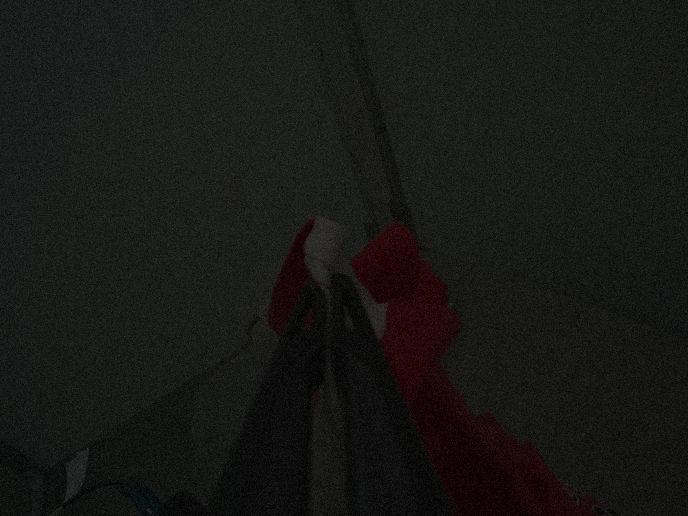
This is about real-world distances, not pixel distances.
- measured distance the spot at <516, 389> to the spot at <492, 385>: 0.9 inches
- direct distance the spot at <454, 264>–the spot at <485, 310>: 4.5 inches
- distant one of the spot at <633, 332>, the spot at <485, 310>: the spot at <485, 310>
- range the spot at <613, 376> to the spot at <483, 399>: 4.7 inches
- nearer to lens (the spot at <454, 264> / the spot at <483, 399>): the spot at <483, 399>
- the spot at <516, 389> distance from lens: 13.9 inches
